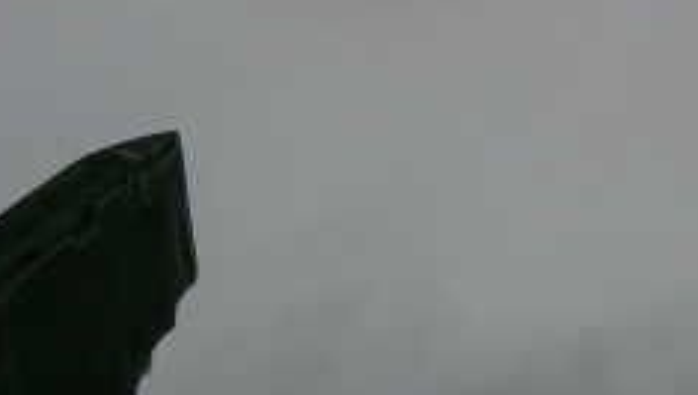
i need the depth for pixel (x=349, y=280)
20.0 cm

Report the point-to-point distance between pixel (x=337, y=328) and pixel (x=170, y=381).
4.5 cm

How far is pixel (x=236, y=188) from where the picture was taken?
22.9 cm

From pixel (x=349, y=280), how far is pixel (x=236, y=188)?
5.6 cm

